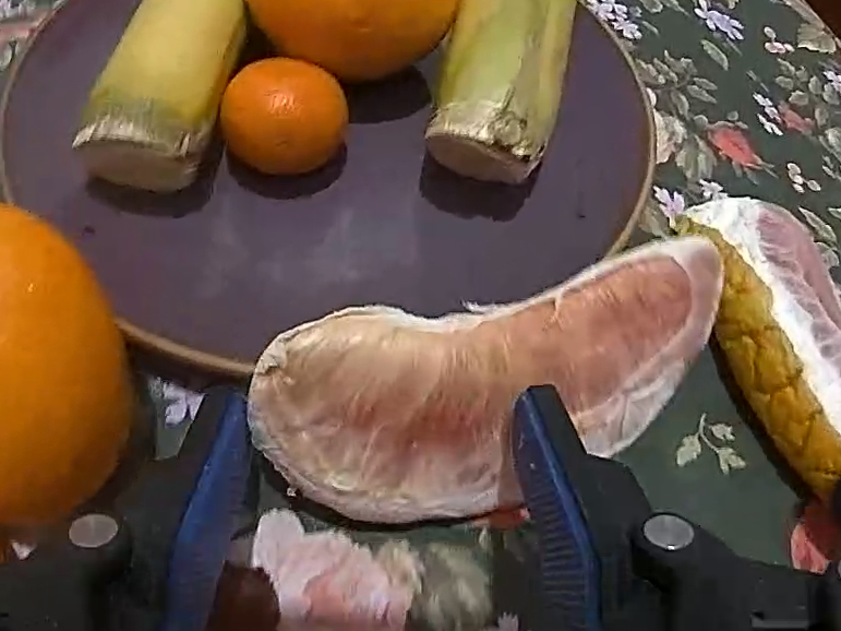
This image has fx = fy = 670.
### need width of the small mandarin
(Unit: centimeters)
Around 3.4 cm, I'd say.

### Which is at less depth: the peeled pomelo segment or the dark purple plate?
It looks like the peeled pomelo segment is nearer.

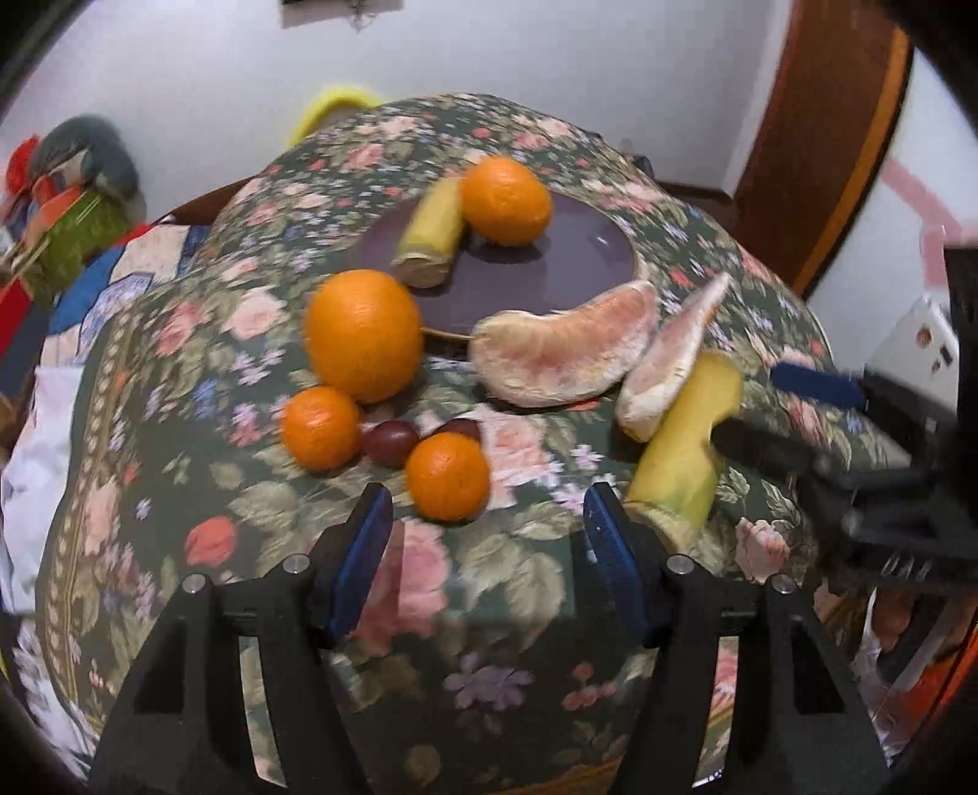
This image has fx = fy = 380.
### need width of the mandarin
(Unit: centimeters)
Around 3.3 cm, I'd say.

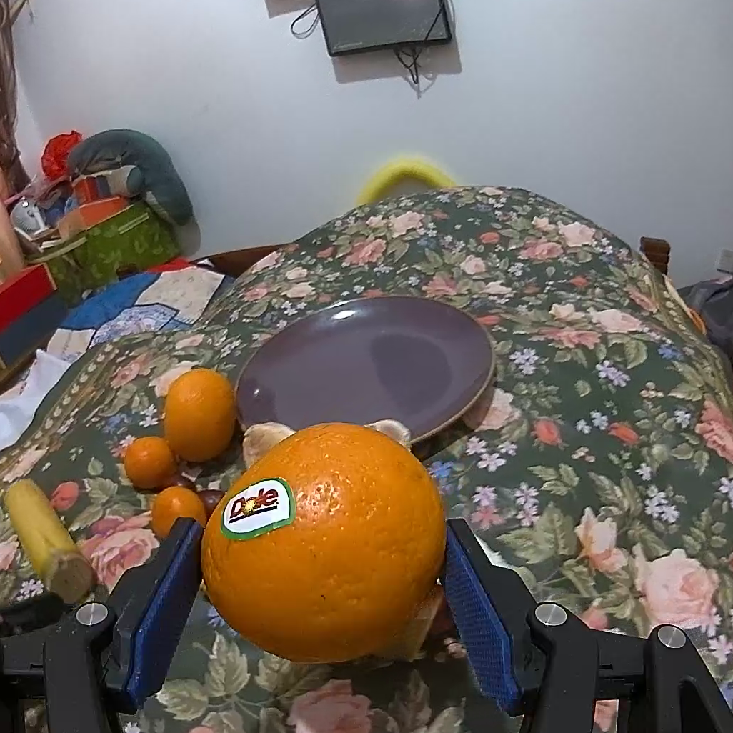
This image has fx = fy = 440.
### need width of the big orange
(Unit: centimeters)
Around 5.9 cm, I'd say.

